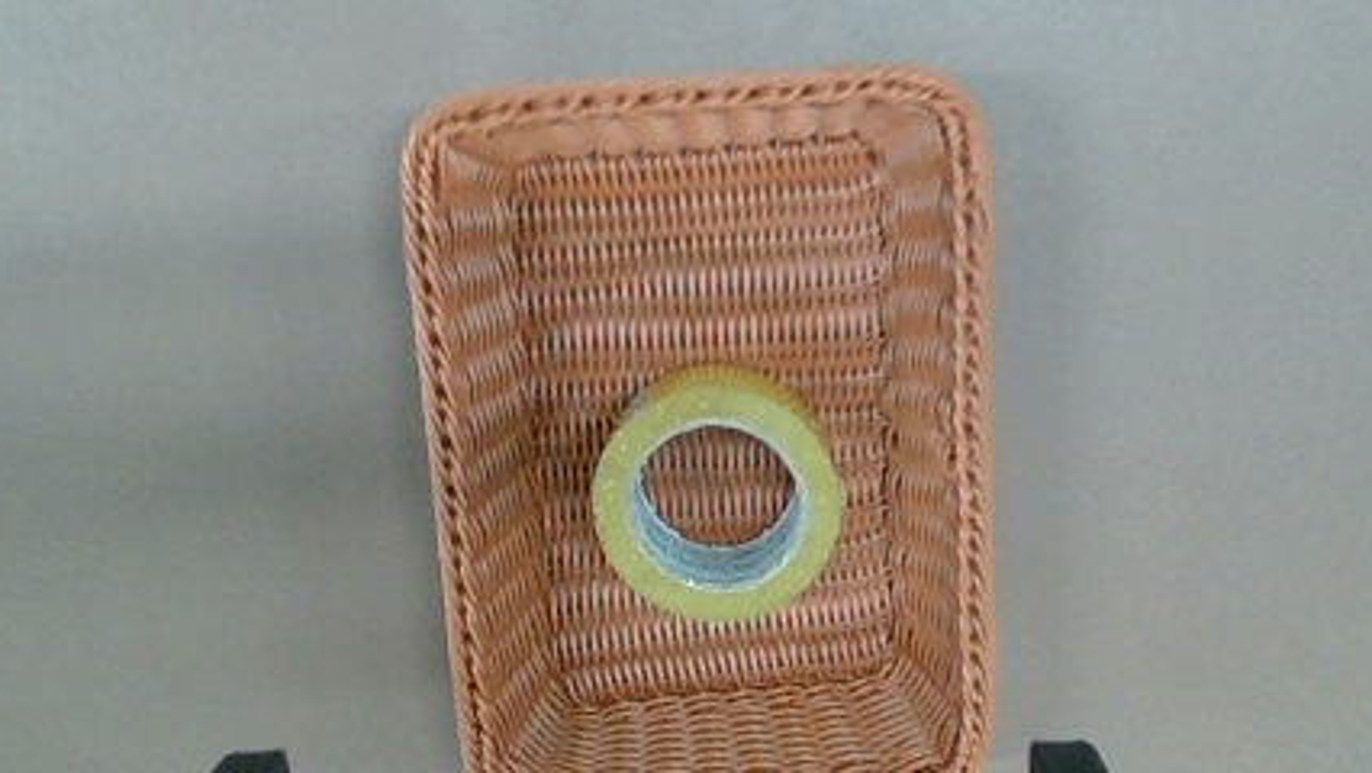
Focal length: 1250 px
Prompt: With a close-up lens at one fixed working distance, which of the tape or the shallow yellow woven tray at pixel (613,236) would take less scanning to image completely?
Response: the tape

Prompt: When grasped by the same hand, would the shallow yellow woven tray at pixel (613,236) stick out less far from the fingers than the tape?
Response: no

